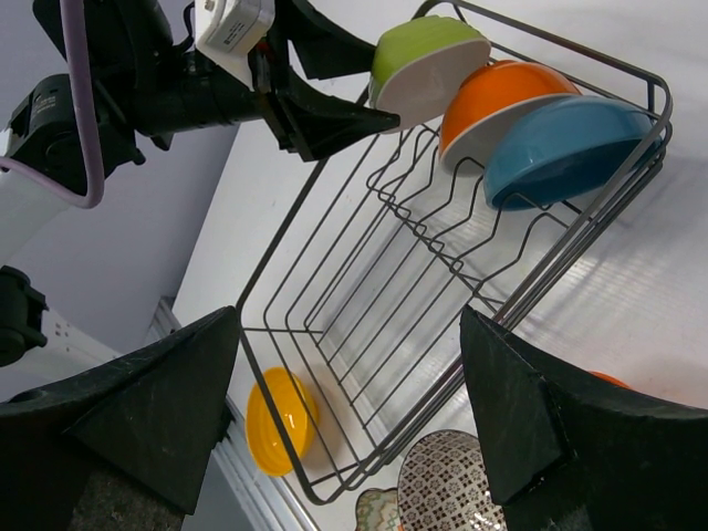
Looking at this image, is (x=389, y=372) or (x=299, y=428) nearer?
(x=389, y=372)

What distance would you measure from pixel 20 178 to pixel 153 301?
26.44 inches

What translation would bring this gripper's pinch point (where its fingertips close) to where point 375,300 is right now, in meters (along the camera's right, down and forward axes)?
(0.020, 0.025, 0.357)

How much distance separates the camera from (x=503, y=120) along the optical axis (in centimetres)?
30.3

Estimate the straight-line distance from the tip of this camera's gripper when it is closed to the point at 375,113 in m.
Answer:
0.233

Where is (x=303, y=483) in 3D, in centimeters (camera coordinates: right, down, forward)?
(-5.3, 19.8, 38.8)

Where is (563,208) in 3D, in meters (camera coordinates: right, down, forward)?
(0.176, -0.048, 0.379)

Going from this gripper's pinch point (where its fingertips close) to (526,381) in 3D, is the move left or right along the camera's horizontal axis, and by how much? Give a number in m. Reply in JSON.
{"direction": "right", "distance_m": 0.038}

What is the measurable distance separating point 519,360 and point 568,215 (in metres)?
0.322

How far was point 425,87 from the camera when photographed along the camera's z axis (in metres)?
0.338

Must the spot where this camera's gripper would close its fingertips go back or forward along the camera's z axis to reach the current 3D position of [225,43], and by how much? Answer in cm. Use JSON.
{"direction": "forward", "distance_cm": 9.7}

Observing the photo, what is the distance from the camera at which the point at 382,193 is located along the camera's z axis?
0.518m

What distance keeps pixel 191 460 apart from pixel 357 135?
29.6 centimetres

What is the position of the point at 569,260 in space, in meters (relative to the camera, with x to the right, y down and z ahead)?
(0.156, -0.002, 0.326)

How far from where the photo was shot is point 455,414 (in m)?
0.416

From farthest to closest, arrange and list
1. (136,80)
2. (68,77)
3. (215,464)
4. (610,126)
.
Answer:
(215,464)
(68,77)
(136,80)
(610,126)

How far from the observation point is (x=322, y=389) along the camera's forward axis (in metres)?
0.543

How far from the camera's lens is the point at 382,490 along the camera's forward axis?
0.420 meters

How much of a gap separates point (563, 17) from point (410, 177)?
217mm

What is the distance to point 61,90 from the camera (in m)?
0.316

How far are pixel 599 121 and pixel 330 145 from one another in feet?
0.643

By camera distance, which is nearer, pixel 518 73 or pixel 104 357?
pixel 518 73

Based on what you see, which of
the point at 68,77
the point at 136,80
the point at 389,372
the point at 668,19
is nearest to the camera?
the point at 136,80

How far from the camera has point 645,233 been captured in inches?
13.20

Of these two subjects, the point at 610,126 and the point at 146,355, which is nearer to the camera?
the point at 146,355

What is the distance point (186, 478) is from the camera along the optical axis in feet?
0.351

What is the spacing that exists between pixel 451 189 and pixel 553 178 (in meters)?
0.130
